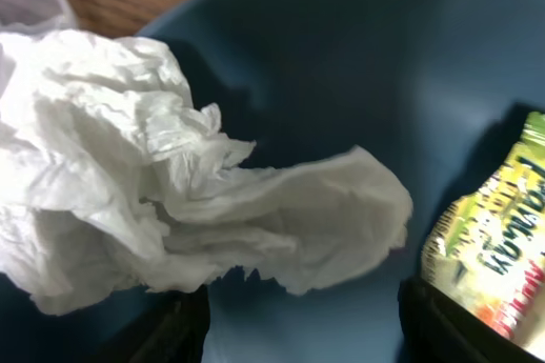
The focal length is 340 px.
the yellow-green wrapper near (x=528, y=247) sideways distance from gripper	Right: 84 mm
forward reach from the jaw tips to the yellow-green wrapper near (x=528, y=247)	29 mm
